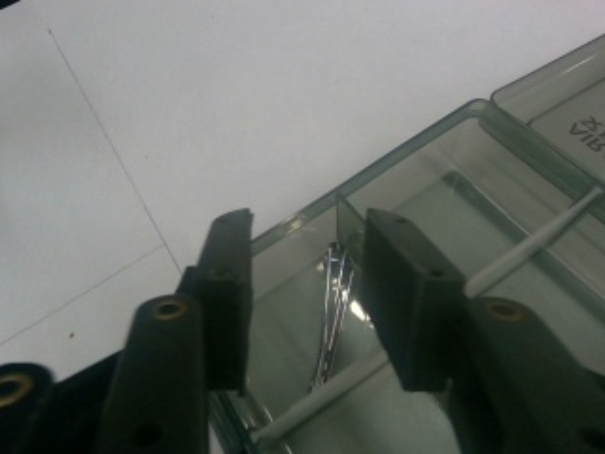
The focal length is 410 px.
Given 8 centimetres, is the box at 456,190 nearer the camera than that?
no

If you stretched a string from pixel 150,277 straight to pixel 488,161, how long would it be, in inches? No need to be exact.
6 inches

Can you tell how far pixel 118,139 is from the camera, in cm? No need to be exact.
21 centimetres

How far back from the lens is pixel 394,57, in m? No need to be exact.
0.22 metres

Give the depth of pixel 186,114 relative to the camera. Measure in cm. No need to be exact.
22 centimetres

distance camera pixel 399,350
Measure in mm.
80 millimetres

